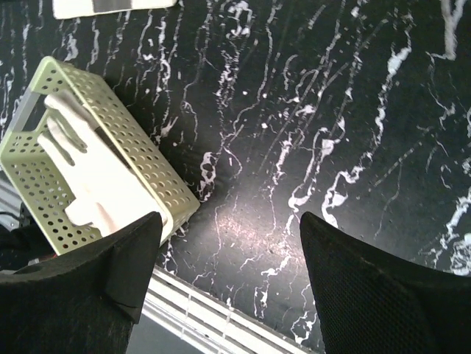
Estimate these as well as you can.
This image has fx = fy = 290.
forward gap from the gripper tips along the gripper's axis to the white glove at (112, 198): 0.17 m
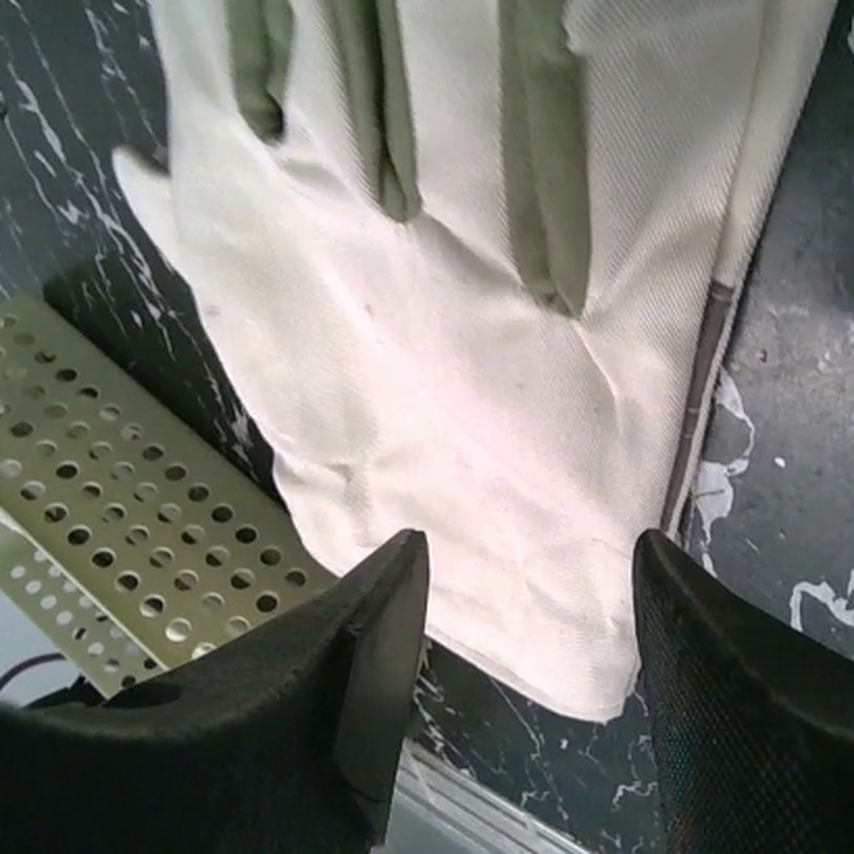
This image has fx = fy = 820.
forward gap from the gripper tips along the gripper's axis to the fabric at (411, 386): 0.07 m
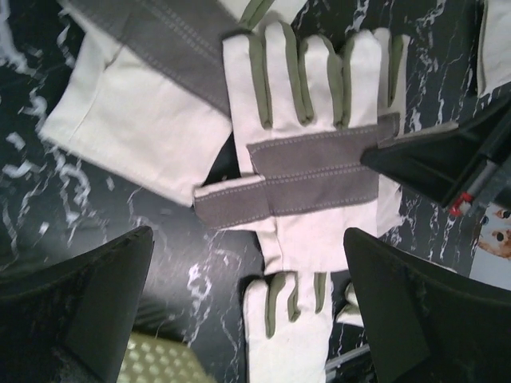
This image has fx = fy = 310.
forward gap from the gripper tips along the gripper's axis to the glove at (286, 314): 0.05 m
